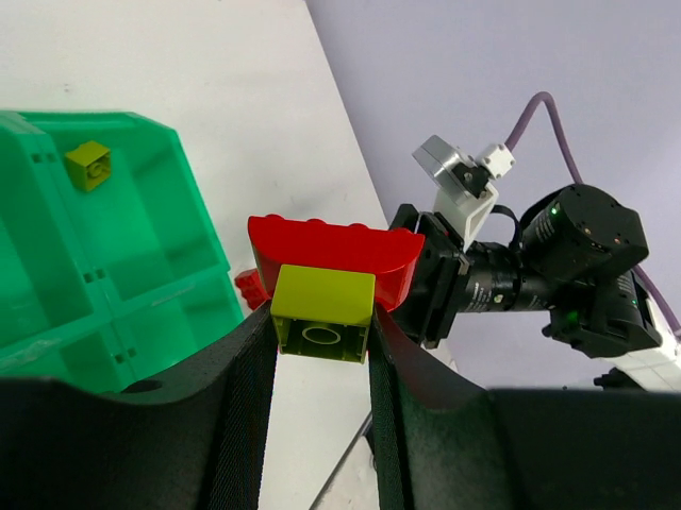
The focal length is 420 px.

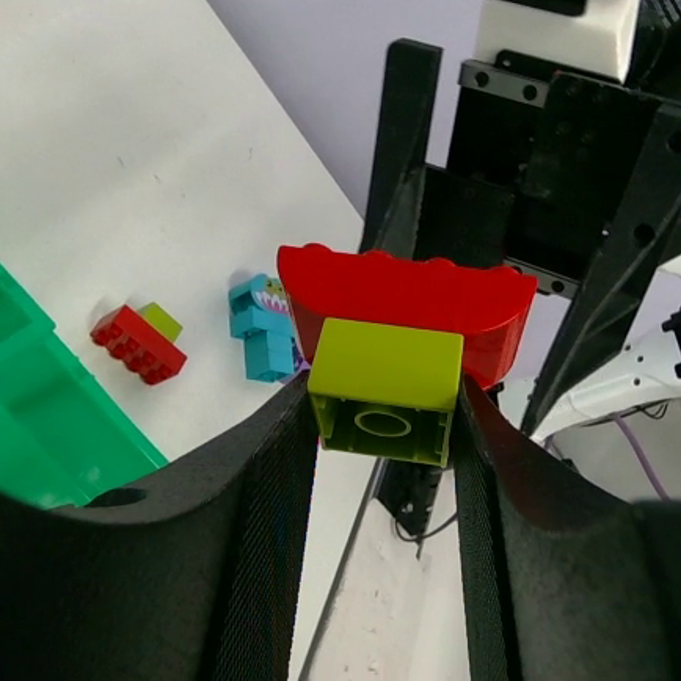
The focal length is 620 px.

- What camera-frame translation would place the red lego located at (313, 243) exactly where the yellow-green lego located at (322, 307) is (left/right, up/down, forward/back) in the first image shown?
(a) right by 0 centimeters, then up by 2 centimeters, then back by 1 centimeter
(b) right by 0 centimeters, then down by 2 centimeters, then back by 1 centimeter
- (b)
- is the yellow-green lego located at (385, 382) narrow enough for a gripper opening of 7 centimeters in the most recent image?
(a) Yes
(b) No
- (a)
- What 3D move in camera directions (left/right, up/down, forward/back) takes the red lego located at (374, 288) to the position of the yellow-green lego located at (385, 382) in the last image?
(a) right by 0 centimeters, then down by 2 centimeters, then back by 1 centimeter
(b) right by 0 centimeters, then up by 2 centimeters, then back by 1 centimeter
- (a)
